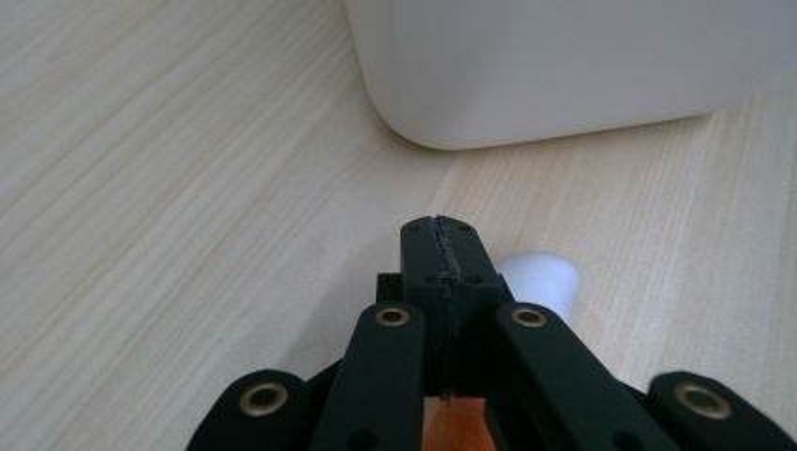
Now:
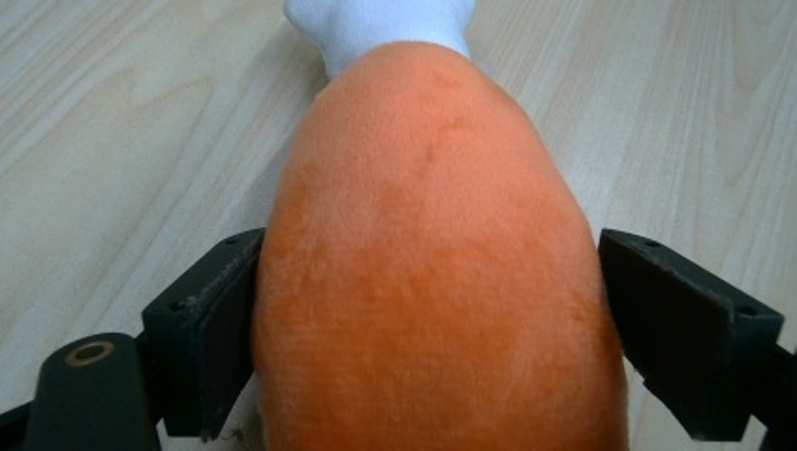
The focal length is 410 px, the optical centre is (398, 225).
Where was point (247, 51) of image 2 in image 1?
[358, 306]
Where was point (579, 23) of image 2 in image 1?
[682, 252]
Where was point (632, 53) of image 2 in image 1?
[745, 284]
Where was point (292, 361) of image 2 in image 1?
out of view
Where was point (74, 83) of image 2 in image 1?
[211, 346]
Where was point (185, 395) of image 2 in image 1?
on the gripper
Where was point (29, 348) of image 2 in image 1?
out of view
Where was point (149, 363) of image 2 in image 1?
on the gripper
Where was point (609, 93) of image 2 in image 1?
[725, 334]
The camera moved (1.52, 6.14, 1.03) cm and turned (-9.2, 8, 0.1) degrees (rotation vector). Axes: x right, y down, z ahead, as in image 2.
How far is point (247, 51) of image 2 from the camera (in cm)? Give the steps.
In image 1: (358, 306)
Lens distortion: small
With the camera's turn undone = (358, 306) rotated by (9.2, -8, -0.1) degrees = (300, 240)
Shift in y = 240 − 51 = 189 px
Pixels from centre = 240 − 225 = 15 px
Depth = (focal length × move down − pixels from centre × move ahead) ÷ shift = (410 × 6.14 − 15 × 1.03) ÷ 189 = (2517.4 − 15.45) ÷ 189 = 2501.95 ÷ 189 = 13.2 cm
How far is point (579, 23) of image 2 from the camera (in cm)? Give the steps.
In image 1: (682, 252)
Lens distortion: small
With the camera's turn undone = (682, 252) rotated by (9.2, -8, -0.1) degrees = (605, 186)
Shift in y = 186 − 23 = 163 px
Pixels from centre = 186 − 225 = -39 px
Depth = (focal length × move down − pixels from centre × move ahead) ÷ shift = (410 × 6.14 − (-39) × 1.03) ÷ 163 = (2517.4 − (-40.17)) ÷ 163 = 2557.57 ÷ 163 = 15.7 cm
